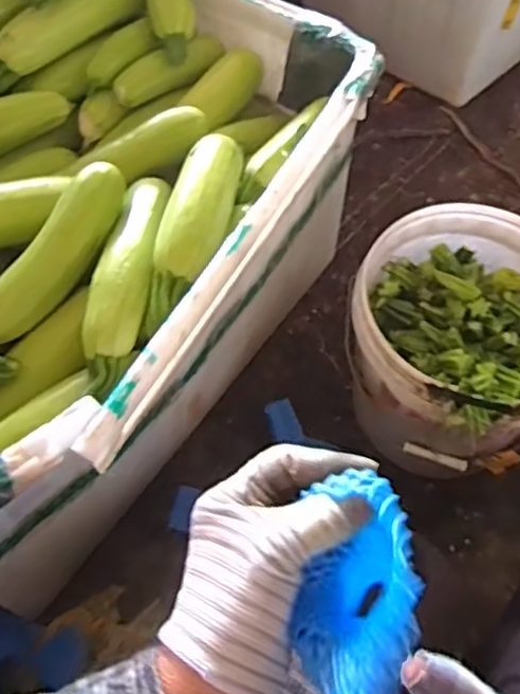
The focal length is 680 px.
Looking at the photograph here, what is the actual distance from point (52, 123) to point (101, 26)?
0.440 ft

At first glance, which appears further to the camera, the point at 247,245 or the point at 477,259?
the point at 477,259

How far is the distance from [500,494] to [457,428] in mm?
180

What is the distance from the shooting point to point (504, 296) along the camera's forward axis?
2.584ft

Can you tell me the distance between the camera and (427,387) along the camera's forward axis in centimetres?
66.6

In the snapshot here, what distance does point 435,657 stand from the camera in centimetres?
31.4

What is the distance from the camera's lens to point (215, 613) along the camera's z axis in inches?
13.64

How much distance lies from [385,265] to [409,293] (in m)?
0.045

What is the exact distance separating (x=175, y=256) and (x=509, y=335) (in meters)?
0.403

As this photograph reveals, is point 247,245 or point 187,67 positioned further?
point 187,67

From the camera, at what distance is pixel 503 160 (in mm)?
1136

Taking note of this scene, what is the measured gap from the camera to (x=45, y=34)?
2.492 ft

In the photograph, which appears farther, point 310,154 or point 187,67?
point 187,67

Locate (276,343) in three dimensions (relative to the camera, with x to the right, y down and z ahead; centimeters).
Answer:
(2.5, -1.0, 94.9)

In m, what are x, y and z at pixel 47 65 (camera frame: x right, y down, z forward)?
(-0.248, -0.332, 0.782)

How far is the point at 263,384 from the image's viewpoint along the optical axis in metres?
0.904

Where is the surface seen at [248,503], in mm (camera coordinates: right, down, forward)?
(-5, 81, 381)

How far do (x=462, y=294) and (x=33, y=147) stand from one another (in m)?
0.525

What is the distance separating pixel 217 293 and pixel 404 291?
0.982 ft

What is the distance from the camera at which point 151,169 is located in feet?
2.343

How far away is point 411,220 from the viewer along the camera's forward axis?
30.06 inches
